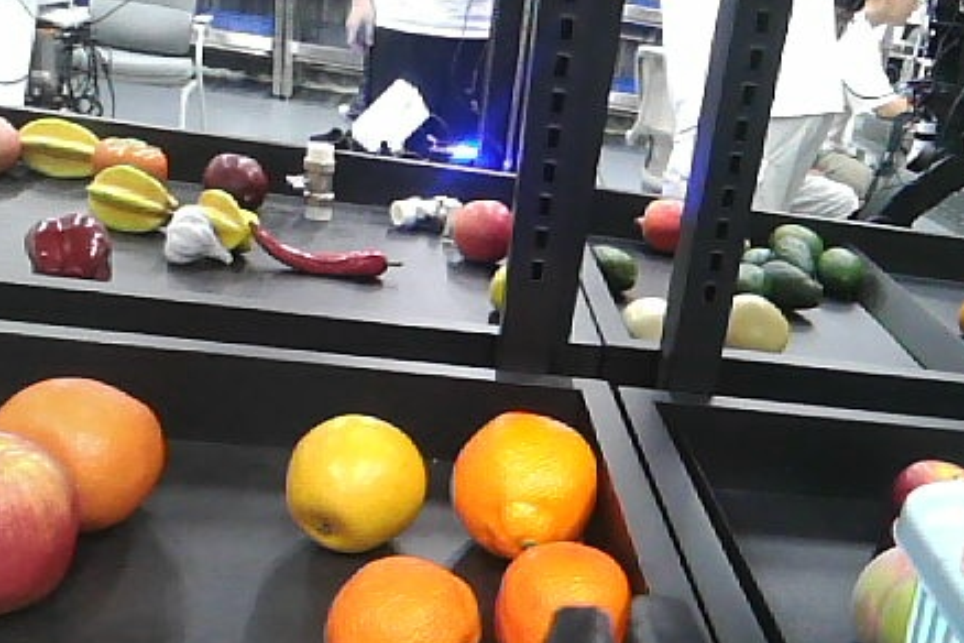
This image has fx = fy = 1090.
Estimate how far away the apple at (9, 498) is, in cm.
54.8
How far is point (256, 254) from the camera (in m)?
1.258
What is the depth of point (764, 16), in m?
0.767
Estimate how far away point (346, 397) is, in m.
0.802
